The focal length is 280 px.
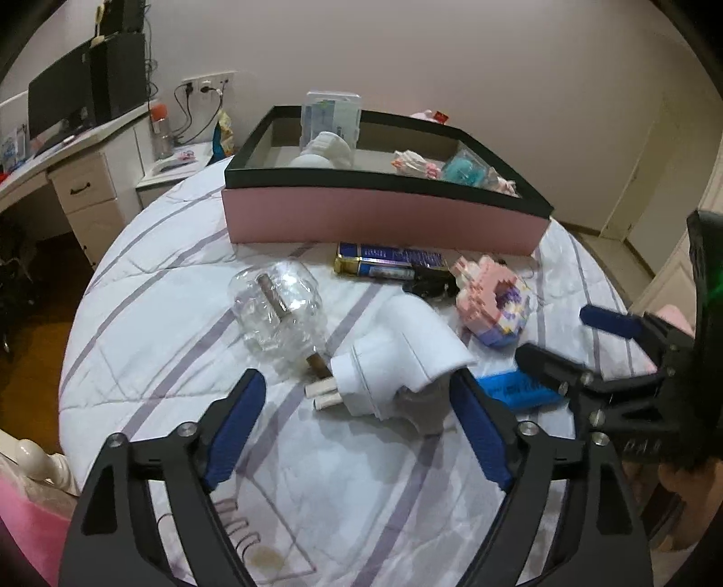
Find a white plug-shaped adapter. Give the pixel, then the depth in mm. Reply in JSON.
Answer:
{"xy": [398, 357], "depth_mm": 109}

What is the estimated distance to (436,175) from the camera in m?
0.289

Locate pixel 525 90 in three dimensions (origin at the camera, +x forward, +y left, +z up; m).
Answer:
(1.070, -1.016, 1.231)

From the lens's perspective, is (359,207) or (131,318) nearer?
(131,318)

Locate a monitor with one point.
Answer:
(63, 104)

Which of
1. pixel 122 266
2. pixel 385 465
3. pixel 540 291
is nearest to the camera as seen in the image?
pixel 385 465

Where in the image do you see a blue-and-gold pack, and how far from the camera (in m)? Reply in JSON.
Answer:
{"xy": [389, 262], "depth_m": 0.183}

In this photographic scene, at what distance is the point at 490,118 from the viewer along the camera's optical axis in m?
1.225

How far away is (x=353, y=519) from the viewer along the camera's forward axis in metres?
0.089

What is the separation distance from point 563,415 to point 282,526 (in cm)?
17.2

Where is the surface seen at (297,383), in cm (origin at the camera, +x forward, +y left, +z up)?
(13.0, 2.8, -4.2)

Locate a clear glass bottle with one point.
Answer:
(276, 307)

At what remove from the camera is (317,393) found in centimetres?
11.9

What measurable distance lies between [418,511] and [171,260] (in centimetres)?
21.8

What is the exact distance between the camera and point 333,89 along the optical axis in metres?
1.024

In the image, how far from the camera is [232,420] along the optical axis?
78mm

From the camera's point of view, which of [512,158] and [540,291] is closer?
[540,291]

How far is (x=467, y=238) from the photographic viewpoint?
0.223 m

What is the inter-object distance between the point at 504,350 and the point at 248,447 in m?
0.159

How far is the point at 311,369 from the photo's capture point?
0.136 metres

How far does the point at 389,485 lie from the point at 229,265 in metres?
0.164
